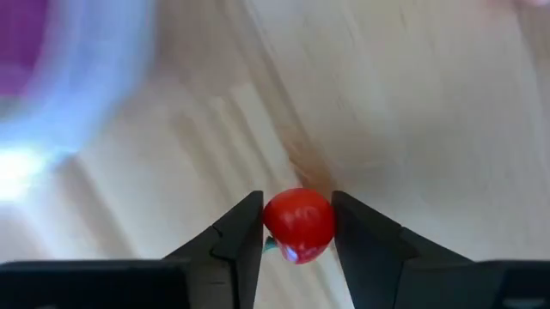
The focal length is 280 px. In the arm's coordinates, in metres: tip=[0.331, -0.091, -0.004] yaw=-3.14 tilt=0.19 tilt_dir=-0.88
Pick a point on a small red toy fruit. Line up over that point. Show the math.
Small red toy fruit: pixel (299, 225)
Spot straight below the gripper: (302, 205)
Gap right in the picture ~ -0.001 m
Gap up in the picture ~ 0.001 m
Picture right, in the arm's axes = (cos(yaw), sin(yaw)) = (cos(-3.14), sin(-3.14)) = (-1.000, -0.002)
Picture up, in the arm's axes = (-sin(yaw), cos(yaw)) = (0.002, -1.000)
Move = gap right * picture right + gap up * picture up = -0.001 * (-1.000, -0.002) + 0.001 * (0.002, -1.000) = (0.001, -0.001) m
New position = tip + move = (0.331, -0.091) + (0.001, -0.001) = (0.332, -0.092) m
Length of the move = sqrt(0.001**2 + (-0.001)**2) = 0.001 m
Lined up to begin with (within 0.02 m)? 0.001 < 0.02, so yes
